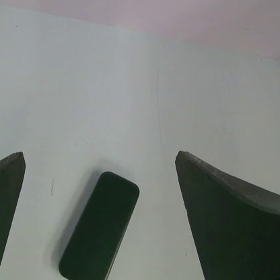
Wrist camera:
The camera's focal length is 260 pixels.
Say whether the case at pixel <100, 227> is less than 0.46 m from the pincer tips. yes
